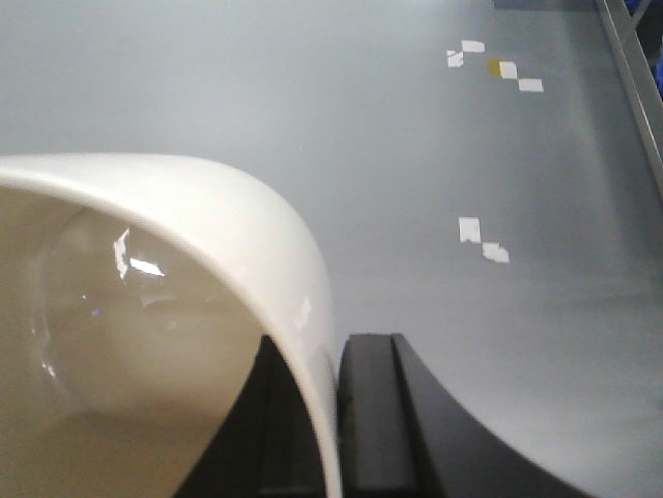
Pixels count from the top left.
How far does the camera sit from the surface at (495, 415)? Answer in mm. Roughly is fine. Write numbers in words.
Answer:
One thousand five millimetres.
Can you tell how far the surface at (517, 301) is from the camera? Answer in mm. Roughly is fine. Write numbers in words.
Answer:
One thousand one hundred twenty-eight millimetres.
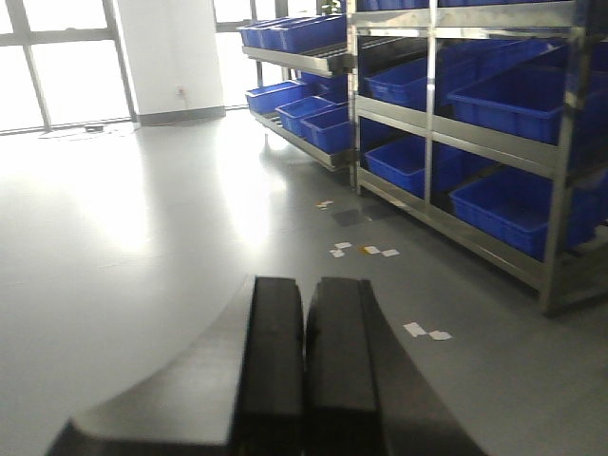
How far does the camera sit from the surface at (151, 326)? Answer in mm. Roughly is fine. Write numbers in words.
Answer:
One thousand six hundred forty-eight millimetres.
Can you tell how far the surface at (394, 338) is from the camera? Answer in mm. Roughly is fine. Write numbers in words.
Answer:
Ninety-eight millimetres.
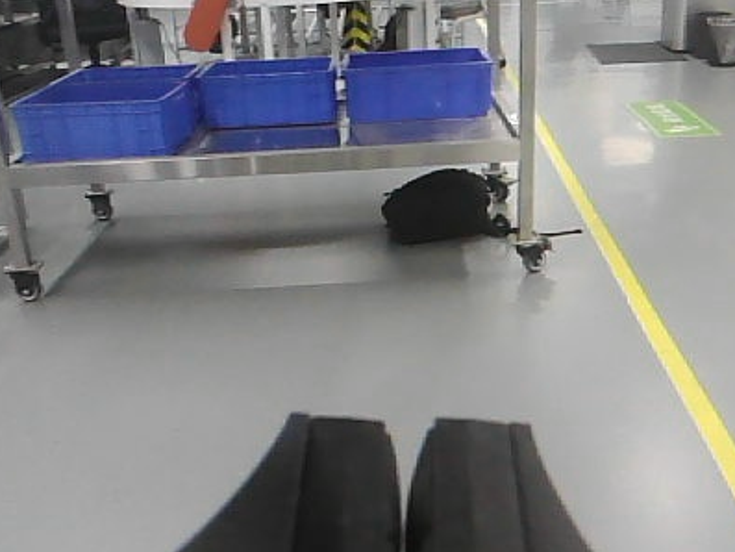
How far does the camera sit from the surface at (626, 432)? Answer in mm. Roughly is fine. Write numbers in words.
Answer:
One thousand seven hundred ninety-five millimetres.
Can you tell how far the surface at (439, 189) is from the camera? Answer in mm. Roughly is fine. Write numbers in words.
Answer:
Two thousand eight hundred seventy-two millimetres.
